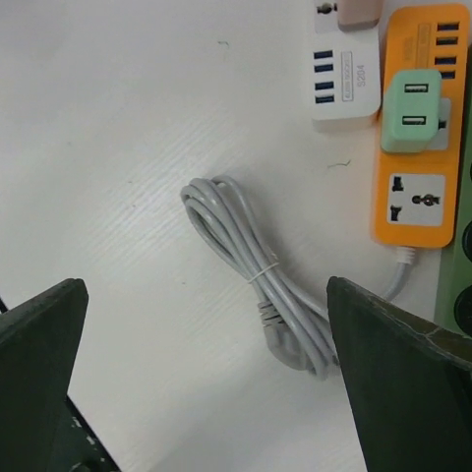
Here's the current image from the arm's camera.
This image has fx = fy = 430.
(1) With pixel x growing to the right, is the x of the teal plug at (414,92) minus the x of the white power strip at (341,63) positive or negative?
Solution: Positive.
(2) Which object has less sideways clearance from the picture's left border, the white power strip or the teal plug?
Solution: The white power strip.
